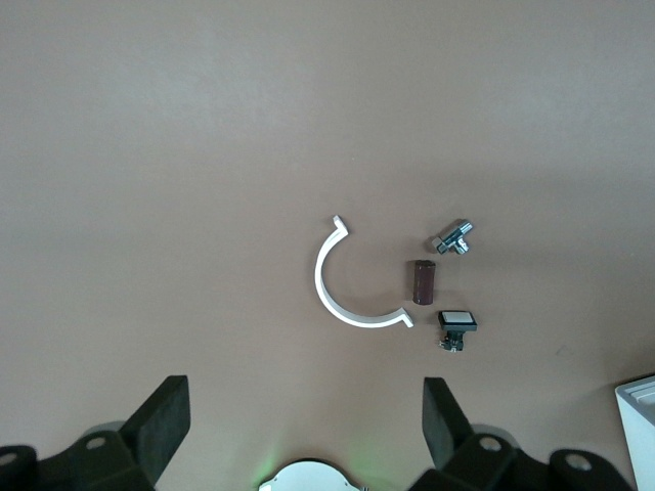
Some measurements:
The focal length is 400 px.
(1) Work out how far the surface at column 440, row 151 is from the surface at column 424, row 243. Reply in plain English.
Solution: I'd say 13.1 centimeters.
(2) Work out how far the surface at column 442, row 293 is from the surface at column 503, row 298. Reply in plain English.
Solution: I'd say 9.2 centimeters.
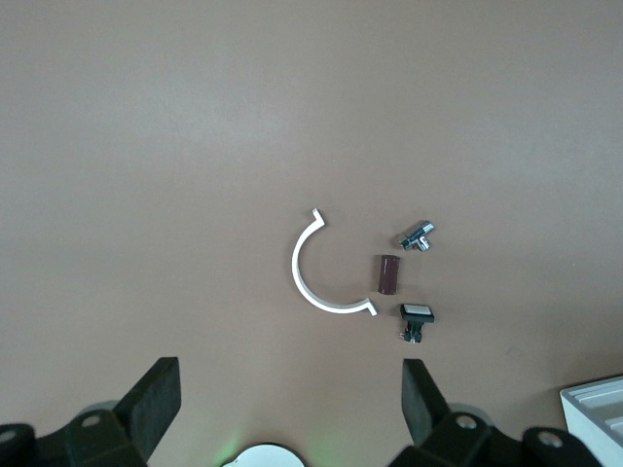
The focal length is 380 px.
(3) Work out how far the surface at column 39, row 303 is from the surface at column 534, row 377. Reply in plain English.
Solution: I'd say 88.3 centimeters.
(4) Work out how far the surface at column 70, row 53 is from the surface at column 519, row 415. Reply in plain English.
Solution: I'd say 97.0 centimeters.
